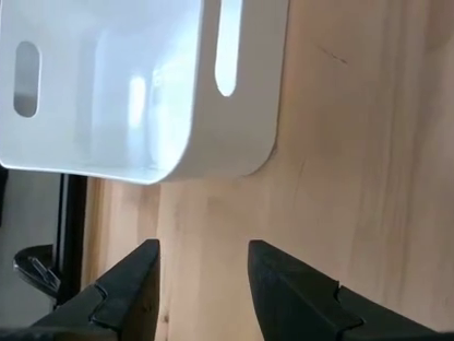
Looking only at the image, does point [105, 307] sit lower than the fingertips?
Yes.

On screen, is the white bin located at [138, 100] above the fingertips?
Yes.

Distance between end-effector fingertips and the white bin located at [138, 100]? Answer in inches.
The white bin is located 7.5 in from the end effector's fingertips.

